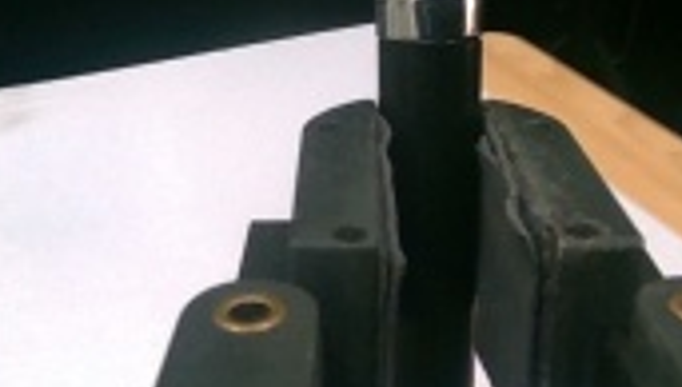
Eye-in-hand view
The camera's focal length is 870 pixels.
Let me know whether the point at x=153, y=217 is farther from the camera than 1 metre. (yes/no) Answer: No.
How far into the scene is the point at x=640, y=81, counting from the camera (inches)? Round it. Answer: Roughly 60 inches.
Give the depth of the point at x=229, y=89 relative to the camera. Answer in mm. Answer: Roughly 523 millimetres.
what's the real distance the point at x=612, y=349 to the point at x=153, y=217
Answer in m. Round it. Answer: Roughly 0.36 metres.
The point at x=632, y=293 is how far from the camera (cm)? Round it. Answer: Roughly 7 centimetres.
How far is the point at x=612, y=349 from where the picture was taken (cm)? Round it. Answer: Roughly 8 centimetres.
